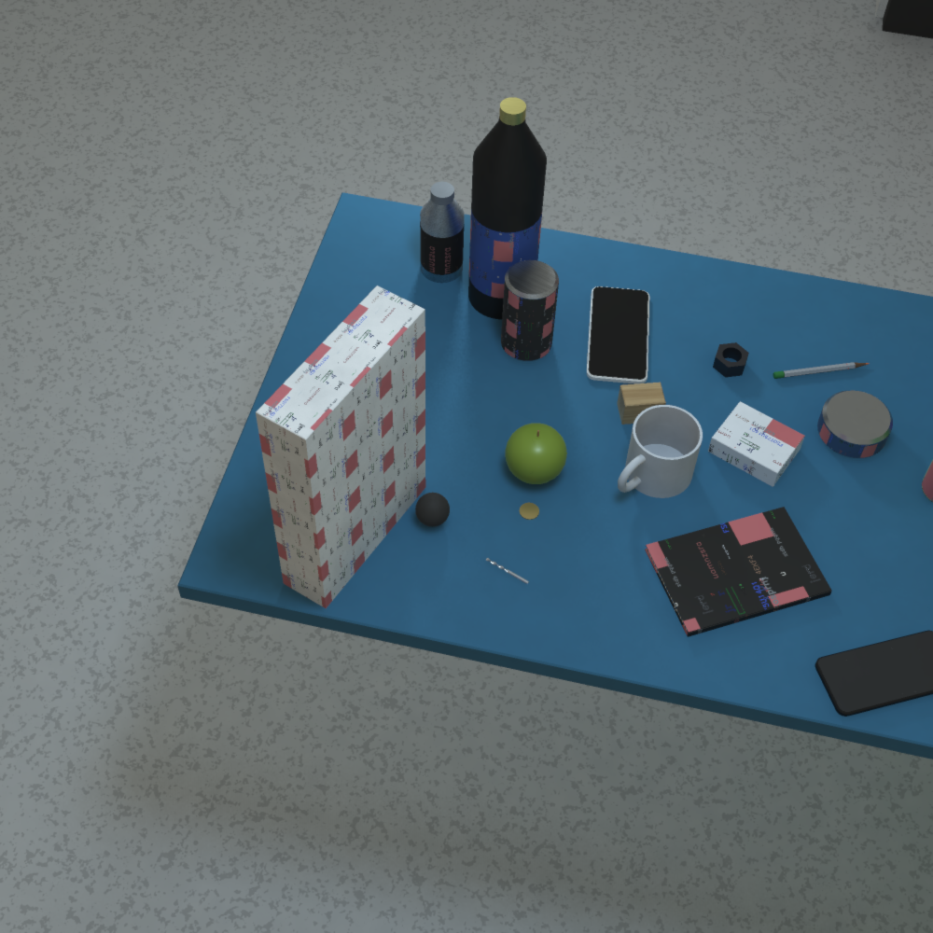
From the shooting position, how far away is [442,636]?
4.917ft

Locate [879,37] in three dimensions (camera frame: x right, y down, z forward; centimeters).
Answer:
(103.9, -107.9, 342.9)

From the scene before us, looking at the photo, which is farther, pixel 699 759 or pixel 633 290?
pixel 699 759

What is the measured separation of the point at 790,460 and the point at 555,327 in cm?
35.0

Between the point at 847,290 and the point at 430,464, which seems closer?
the point at 430,464

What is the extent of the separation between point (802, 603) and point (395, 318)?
0.569m

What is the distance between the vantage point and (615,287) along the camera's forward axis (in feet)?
5.934

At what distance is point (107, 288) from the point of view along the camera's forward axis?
2.857 m

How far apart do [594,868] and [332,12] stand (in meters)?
2.266

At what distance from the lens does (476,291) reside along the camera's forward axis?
69.42 inches

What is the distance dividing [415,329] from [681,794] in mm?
1151

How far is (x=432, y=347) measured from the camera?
1.750m

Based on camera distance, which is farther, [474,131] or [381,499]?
[474,131]

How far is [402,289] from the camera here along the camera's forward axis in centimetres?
180.9

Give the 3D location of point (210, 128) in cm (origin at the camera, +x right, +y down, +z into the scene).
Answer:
(-59.5, -78.6, 316.7)

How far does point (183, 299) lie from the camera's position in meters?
2.843

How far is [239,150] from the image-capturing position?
3123 mm
